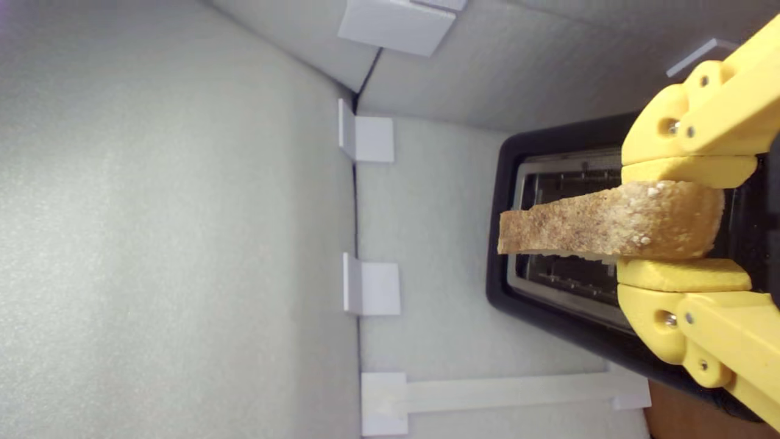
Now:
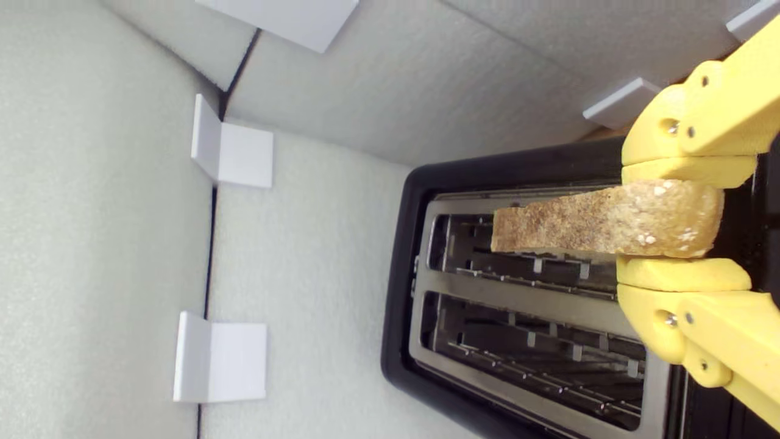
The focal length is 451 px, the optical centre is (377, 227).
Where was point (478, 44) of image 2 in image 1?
[557, 30]
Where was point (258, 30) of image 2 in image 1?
[381, 48]
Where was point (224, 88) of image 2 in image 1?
[356, 91]
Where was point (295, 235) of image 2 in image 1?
[414, 198]
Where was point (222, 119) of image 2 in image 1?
[355, 114]
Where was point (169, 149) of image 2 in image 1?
[325, 142]
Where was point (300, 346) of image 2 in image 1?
[423, 280]
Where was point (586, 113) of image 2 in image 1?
[669, 72]
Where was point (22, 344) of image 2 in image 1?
[267, 269]
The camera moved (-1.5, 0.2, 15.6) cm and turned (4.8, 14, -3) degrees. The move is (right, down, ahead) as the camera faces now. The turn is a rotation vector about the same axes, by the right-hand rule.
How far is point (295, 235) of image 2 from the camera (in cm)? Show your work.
Match in image 1: (414, 198)
Lens distortion: small
With the camera's turn undone = (414, 198) rotated by (-4.8, -14, 3) degrees = (304, 235)
Parallax in x = 304 − 295 = 9 px, too small to triangulate
Depth ≈ 55.8 cm
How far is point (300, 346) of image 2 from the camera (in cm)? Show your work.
Match in image 1: (423, 280)
Lens distortion: small
With the camera's turn undone = (423, 280) rotated by (-4.8, -14, 3) degrees = (308, 319)
Parallax in y = 319 − 346 = -27 px
Pixels from centre = 319 − 227 = 92 px
Depth = (focal length × move down − pixels from centre × move ahead) / parallax = (451 × 0.2 − 92 × 15.6) / (-27) = (90.2 − 1435.2) / (-27) = -1345 / (-27) = 49.8 cm
